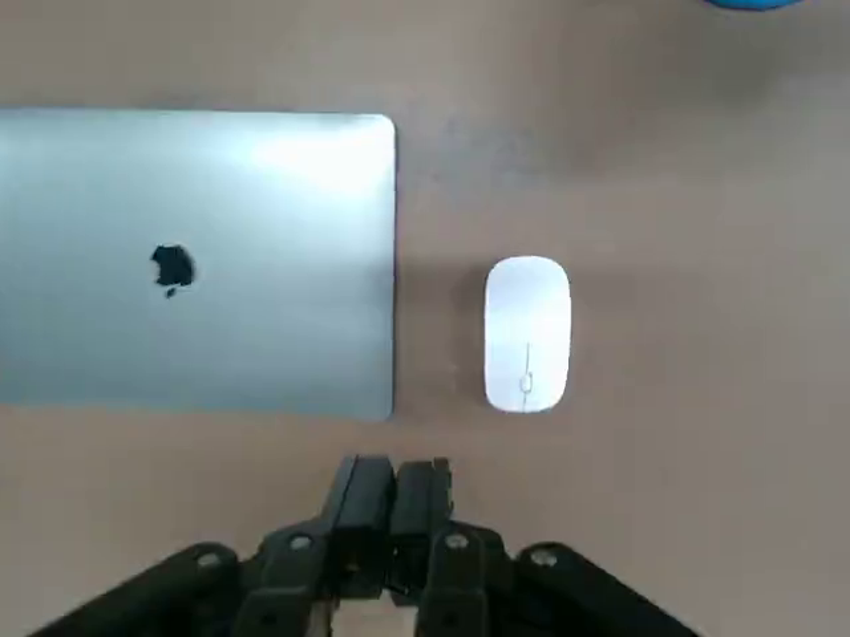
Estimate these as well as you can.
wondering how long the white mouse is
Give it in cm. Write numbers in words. Eleven centimetres.
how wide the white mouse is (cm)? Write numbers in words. Six centimetres.
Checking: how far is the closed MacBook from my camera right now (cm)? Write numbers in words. Thirty-six centimetres.
